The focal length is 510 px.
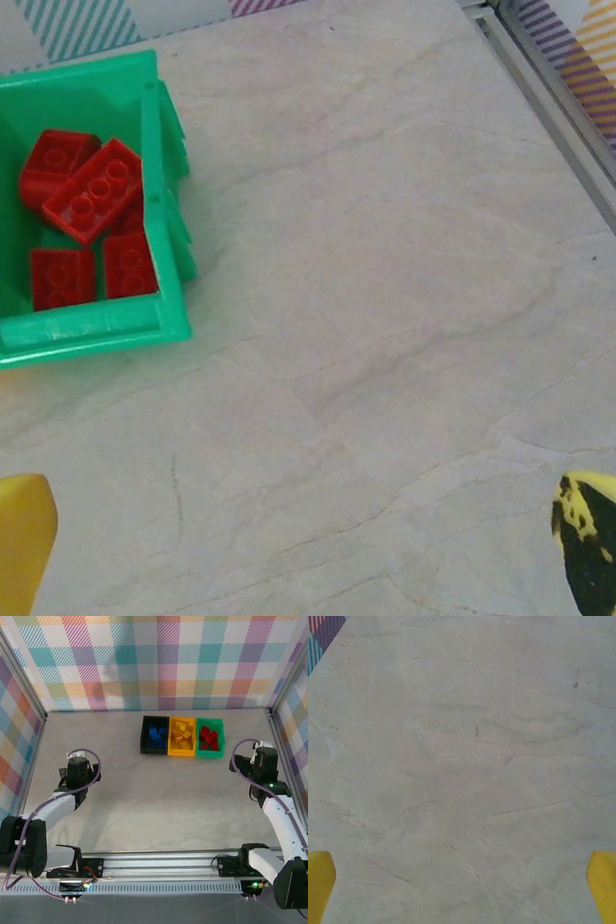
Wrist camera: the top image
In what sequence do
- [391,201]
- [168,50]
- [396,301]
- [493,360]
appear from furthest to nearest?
[168,50], [391,201], [396,301], [493,360]

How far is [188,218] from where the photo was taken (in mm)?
350

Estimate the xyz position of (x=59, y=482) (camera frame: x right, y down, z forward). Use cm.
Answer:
(-13.7, 9.7, 27.3)

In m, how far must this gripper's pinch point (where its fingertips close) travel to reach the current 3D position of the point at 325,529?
0.178

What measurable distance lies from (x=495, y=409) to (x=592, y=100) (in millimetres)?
297

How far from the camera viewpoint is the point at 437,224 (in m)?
0.333

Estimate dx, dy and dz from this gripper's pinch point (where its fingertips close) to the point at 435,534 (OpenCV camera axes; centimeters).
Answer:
(6.4, 7.6, 15.6)

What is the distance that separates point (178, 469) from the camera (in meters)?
0.272

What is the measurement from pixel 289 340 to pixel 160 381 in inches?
3.14

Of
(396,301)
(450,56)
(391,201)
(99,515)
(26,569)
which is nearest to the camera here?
(26,569)

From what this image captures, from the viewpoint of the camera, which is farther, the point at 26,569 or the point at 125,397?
the point at 125,397

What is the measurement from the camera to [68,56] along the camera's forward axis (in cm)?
46.2

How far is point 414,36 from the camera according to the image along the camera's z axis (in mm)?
421

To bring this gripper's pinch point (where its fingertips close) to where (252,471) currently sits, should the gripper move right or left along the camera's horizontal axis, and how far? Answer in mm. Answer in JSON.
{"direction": "left", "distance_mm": 29}

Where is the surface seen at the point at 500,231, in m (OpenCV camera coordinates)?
(0.124, -0.049, 0.327)

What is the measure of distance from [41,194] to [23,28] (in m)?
0.224

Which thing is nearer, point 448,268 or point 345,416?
point 345,416

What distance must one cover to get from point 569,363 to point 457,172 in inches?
5.84

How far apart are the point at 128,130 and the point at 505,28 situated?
332mm

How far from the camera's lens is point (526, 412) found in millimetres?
273

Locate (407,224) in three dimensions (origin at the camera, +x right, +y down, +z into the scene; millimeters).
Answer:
(66, -55, 335)

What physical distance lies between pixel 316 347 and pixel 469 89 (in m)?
0.242

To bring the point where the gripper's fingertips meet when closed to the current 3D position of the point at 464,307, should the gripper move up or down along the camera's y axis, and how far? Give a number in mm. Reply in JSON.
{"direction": "up", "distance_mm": 36}

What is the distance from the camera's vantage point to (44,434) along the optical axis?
287 millimetres

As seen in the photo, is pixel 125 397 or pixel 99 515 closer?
pixel 99 515

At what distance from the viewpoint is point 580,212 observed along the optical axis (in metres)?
0.330

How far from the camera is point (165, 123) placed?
12.31 inches
